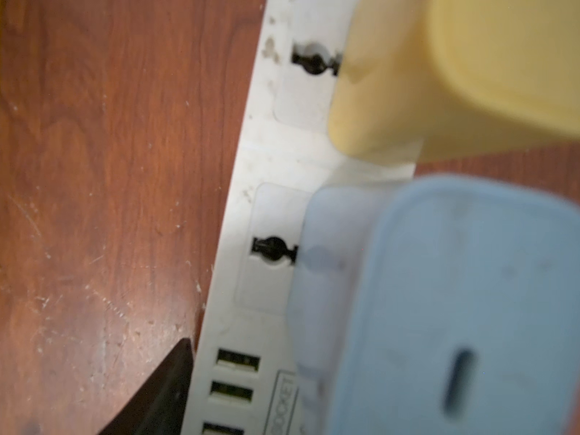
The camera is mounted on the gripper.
Query: depth from camera for the point at (13, 163)
I need it in millimetres. A rough figure will do.
Result: 87
Query: Guess how far the white power strip at (273, 169) is from the lens. I need it in millimetres. A rough figure will do.
Result: 72
Query: Who's closer to the camera, the point at (110, 293) or the point at (203, 370)?
Result: point at (203, 370)
Query: How long would a straight line from the point at (142, 227) to the white power strip at (273, 169) be? I need it in millimetres. A rough figure will do.
Result: 61
Query: how far away is the point at (156, 336) from the camera in this shot
I need it in millimetres. A rough figure will do.
Result: 98
Query: So how far is the point at (203, 370) from the point at (121, 37)? I need it in millimetres. A rough figure will do.
Result: 113
Query: What is the distance between the camera and the point at (142, 227)? I need it in millimetres. A rough figure will do.
Result: 94
Query: Taking depth into account, what's the distance between the point at (13, 163) and the point at (9, 245)? I need it in millimetres. A rough figure will do.
Result: 31
